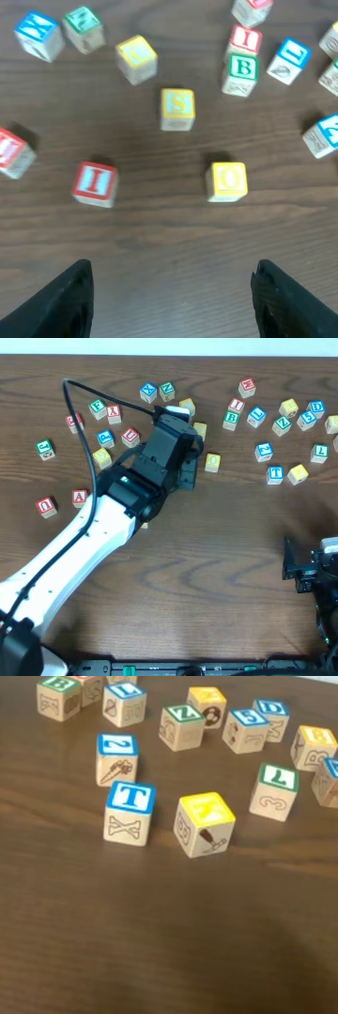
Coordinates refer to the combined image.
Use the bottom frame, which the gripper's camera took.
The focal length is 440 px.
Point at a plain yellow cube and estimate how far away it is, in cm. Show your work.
Location: (205, 821)
Edge pixels: (173, 829), (235, 819)
Span in pixels = √((235 - 173)² + (829 - 819)²) = 63 px
True span ≈ 4.4 cm
Depth = focal length · true span / span in pixels = 440 · 4.4 / 63 = 30.7 cm
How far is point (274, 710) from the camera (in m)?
0.415
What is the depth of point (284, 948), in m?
0.252
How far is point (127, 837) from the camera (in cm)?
29.3
